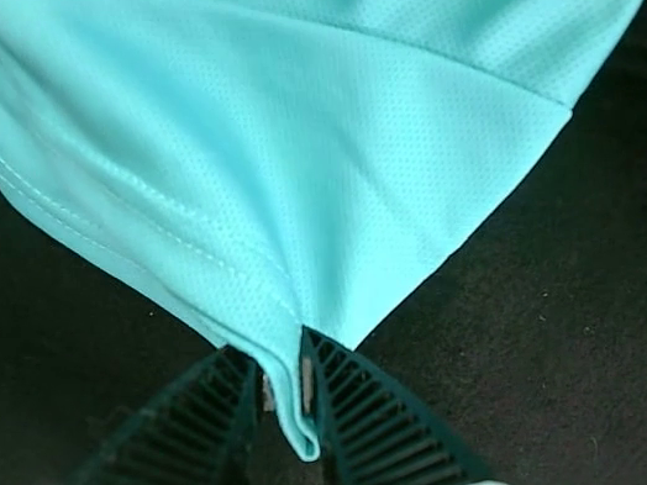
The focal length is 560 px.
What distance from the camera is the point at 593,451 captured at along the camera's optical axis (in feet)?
0.67

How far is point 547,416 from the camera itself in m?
0.20

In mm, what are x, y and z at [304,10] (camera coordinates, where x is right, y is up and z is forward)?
(-5, 59, 143)

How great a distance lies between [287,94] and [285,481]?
14.4cm

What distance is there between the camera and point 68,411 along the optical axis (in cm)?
20.1

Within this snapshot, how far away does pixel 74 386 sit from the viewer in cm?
19.7

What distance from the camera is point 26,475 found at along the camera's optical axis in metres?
0.21

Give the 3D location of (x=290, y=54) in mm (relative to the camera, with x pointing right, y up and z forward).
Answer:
(-8, 48, 145)

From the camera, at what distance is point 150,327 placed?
19.0 cm

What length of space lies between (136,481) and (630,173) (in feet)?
0.52

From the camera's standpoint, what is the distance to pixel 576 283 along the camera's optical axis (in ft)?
0.59

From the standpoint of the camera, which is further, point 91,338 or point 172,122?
point 91,338

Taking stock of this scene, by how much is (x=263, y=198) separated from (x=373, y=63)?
0.04m

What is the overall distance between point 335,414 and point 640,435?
0.16 meters

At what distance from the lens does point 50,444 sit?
0.21m

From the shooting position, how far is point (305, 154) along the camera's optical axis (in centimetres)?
15.1

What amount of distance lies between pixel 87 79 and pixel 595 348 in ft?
0.58

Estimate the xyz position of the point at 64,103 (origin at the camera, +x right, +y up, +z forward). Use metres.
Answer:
(-0.064, 0.035, 0.141)

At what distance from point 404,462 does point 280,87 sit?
99mm
